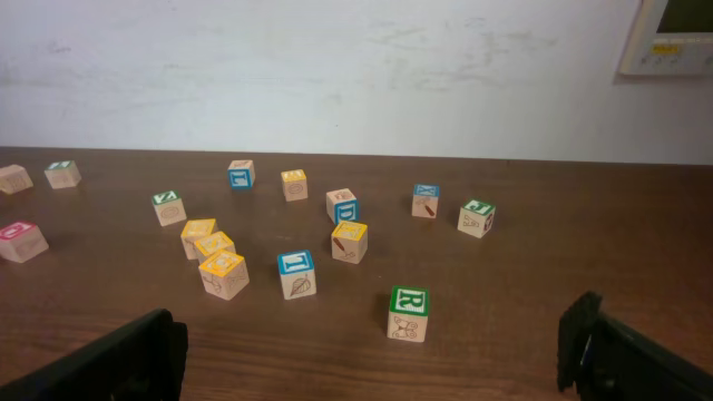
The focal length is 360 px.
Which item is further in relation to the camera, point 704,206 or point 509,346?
point 704,206

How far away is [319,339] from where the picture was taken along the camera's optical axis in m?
0.296

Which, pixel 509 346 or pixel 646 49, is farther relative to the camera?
pixel 646 49

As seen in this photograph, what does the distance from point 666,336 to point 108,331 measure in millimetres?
465

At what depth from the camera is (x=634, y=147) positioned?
1.884 ft

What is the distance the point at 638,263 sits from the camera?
0.372 m

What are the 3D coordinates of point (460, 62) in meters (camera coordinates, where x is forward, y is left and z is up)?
(0.539, -0.161, 0.204)

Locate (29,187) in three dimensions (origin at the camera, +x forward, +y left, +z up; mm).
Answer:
(535, 484, 17)

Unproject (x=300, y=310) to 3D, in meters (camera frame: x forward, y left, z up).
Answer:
(0.323, 0.048, -0.099)

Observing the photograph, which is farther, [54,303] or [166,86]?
[166,86]

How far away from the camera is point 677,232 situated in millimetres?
420

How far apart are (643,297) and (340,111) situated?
45.5 centimetres

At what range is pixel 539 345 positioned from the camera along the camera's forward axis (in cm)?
28.7

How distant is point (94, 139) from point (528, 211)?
29.12 inches

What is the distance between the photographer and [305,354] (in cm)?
28.3

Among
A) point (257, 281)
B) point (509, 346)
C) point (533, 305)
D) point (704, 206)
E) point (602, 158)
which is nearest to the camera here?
point (509, 346)

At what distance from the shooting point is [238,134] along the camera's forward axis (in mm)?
628

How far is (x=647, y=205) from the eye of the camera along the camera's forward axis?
0.473 meters

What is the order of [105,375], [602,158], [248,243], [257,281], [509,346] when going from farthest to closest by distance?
[602,158], [248,243], [257,281], [509,346], [105,375]

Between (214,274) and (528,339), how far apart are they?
0.273 meters

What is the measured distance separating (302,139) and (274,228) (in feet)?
0.768

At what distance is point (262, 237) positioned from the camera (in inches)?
16.50
